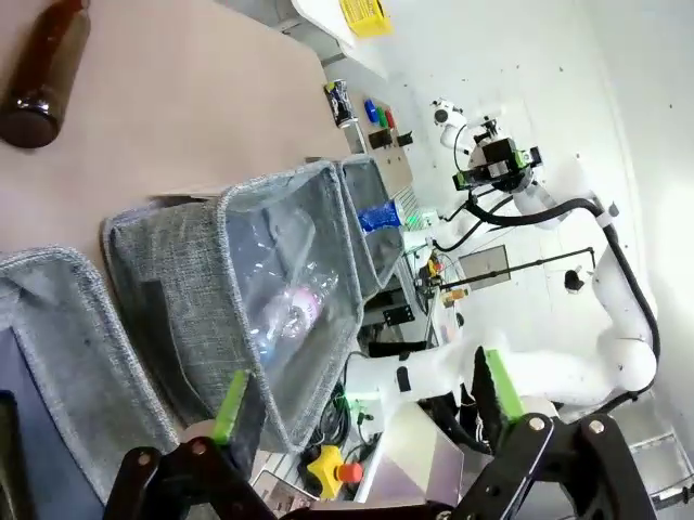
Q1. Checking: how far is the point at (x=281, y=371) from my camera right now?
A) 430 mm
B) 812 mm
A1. A

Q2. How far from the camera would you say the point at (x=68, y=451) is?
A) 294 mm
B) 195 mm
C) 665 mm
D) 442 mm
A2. B

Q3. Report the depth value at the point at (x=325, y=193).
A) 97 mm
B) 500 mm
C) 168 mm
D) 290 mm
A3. B

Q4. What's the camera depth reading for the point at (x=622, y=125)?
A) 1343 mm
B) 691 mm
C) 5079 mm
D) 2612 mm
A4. D

